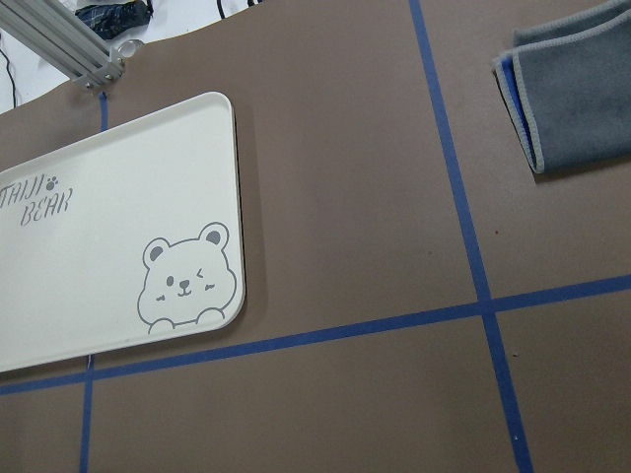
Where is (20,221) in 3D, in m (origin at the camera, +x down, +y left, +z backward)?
(-0.018, 0.377, -0.578)

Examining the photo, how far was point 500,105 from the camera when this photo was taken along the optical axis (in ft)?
1.291

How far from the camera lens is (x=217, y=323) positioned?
420 millimetres

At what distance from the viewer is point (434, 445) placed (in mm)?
334

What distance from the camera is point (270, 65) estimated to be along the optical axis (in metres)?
0.504

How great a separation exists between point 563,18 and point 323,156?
24.2cm

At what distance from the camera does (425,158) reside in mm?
404

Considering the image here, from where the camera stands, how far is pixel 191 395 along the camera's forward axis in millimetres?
417

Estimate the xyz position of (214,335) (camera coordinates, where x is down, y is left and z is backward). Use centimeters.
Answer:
(9.4, 9.6, -42.8)

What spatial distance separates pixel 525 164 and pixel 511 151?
16 mm

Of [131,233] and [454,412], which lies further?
[131,233]

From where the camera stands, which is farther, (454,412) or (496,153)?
(496,153)

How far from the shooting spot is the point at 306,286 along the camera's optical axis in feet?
1.341

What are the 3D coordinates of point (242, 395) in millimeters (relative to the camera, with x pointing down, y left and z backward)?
(141, 65, -399)

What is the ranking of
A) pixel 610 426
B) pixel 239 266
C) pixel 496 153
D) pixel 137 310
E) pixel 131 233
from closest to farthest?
pixel 610 426, pixel 496 153, pixel 239 266, pixel 137 310, pixel 131 233

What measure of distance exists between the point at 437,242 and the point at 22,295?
47.8 centimetres

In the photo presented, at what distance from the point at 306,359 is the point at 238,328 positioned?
74 mm

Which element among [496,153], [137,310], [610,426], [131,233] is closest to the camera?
[610,426]

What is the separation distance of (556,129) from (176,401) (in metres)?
0.400

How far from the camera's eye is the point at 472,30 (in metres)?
0.426

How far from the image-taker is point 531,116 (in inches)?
14.40

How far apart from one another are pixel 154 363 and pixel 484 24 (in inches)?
17.67

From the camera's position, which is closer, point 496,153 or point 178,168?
point 496,153
